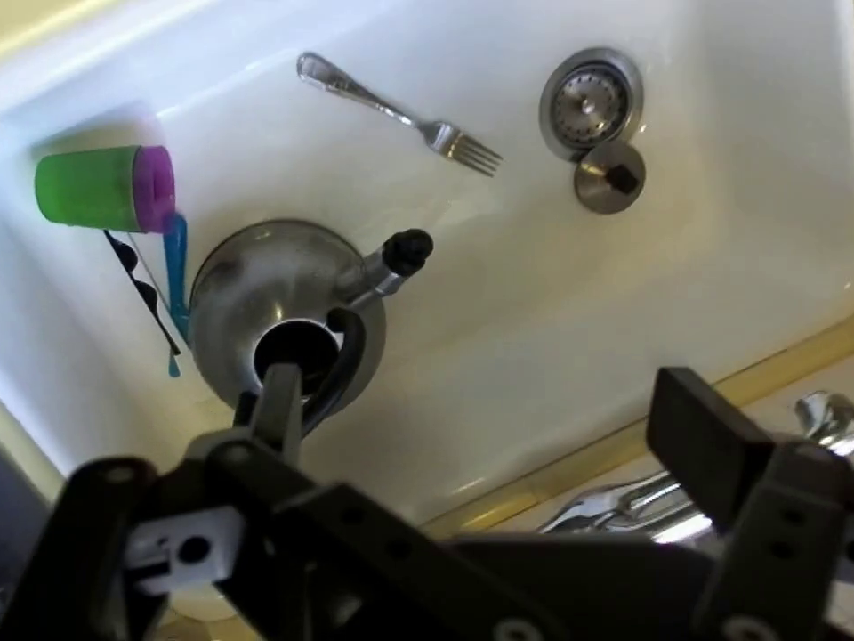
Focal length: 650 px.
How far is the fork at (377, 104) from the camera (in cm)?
63.8
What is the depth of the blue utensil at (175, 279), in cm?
66.1
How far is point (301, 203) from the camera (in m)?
0.640
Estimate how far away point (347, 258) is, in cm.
62.0
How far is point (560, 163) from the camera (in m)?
0.667
